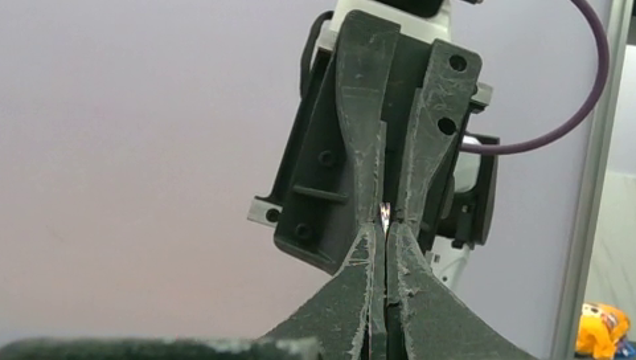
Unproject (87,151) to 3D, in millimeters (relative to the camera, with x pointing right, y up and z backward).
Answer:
(-360, 46, -954)

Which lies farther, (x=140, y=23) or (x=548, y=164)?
(x=140, y=23)

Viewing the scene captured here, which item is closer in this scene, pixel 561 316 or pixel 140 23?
pixel 561 316

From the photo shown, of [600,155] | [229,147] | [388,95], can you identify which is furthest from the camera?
[229,147]

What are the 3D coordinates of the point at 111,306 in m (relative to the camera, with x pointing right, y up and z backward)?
(-0.329, -0.204, -0.974)

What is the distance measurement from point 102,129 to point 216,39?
0.231 meters

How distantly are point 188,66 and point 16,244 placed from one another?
405 millimetres

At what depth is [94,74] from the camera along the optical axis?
3.078ft

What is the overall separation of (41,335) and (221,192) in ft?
1.265

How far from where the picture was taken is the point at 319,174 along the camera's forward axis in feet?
0.749

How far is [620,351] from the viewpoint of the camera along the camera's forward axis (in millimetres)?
3029

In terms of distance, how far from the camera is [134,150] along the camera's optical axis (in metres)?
0.942

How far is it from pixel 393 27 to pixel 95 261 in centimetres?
85.7

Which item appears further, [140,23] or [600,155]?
[140,23]

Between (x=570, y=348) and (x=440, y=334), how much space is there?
88.4cm

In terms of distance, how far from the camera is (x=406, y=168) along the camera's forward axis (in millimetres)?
194

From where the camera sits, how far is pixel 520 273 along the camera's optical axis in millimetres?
853

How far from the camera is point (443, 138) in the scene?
0.698ft

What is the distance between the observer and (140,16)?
3.007 feet

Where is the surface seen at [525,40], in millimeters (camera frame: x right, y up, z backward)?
(314, 211, -827)

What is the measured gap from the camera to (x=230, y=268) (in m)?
0.938

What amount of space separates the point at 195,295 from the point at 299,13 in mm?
475

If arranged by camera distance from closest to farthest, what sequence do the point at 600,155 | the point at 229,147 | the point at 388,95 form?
the point at 388,95 < the point at 600,155 < the point at 229,147
